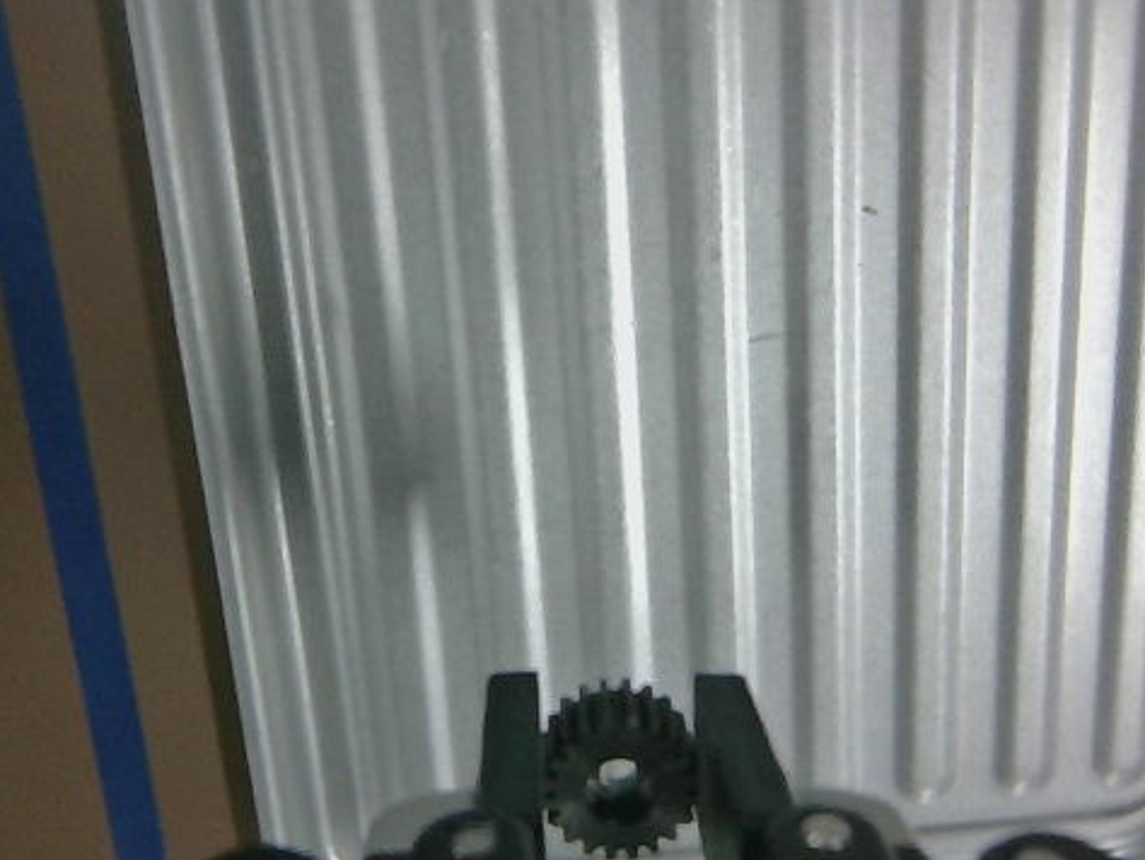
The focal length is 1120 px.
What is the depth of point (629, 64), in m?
0.189
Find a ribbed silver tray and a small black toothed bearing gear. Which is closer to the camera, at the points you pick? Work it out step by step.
Ribbed silver tray: pixel (730, 196), depth ≈ 19.5 cm
Small black toothed bearing gear: pixel (617, 740), depth ≈ 16.1 cm
Compare the depths: 16.1 < 19.5
Closer: small black toothed bearing gear
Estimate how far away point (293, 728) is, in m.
0.213
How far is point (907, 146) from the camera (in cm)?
19.4
